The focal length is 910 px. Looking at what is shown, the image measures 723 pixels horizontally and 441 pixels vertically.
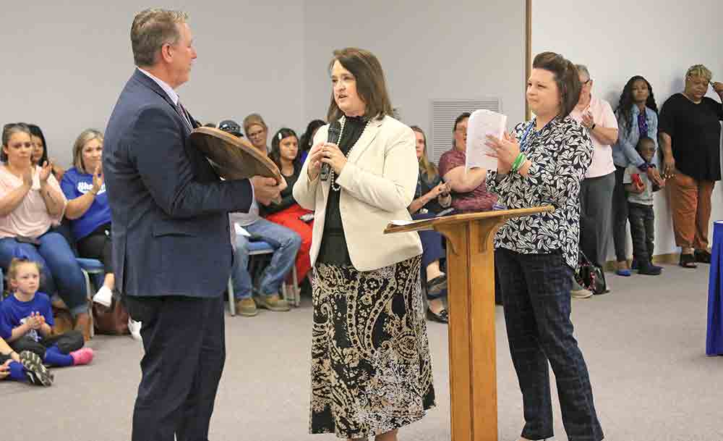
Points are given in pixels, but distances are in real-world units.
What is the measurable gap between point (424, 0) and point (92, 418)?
4669 mm

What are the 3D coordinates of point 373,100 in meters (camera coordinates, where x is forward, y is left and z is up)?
(3.29, -0.04, 0.43)

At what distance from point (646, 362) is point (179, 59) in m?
3.39

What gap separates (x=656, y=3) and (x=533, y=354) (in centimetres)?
602

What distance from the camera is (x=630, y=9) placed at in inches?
323

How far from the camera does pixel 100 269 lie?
5930 mm

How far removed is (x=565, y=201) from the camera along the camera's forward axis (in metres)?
3.29

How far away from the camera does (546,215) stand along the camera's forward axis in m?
3.30

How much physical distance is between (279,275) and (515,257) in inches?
140

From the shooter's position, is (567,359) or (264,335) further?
(264,335)

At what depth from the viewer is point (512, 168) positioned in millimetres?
3168

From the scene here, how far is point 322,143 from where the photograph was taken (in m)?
3.25

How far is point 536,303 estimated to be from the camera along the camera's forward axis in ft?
10.9

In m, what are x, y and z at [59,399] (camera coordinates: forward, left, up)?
(4.46, 1.47, -0.87)

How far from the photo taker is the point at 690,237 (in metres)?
8.74

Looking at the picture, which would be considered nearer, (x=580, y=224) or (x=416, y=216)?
(x=416, y=216)

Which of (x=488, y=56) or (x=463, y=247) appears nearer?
(x=463, y=247)

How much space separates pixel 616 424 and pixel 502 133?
1551 mm

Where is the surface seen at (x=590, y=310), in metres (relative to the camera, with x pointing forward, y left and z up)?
(6.51, -1.63, -0.64)

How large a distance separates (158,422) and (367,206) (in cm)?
103

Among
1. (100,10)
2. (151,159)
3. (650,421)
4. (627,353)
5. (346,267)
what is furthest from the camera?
(100,10)

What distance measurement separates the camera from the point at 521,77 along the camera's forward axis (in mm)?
7102

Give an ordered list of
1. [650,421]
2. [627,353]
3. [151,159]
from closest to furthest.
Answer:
[151,159]
[650,421]
[627,353]
